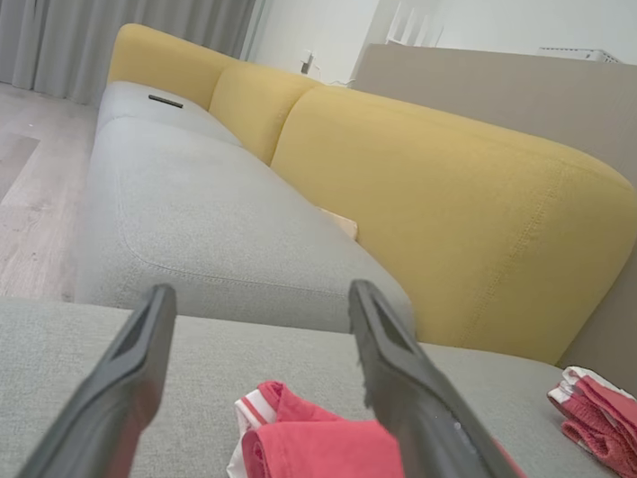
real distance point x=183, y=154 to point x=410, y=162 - 55 cm
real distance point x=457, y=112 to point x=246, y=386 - 126 cm
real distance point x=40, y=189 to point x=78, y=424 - 171 cm
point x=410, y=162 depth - 103 cm
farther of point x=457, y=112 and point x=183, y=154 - Point x=457, y=112
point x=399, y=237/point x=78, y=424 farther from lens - Point x=399, y=237
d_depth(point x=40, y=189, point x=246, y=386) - 113 cm
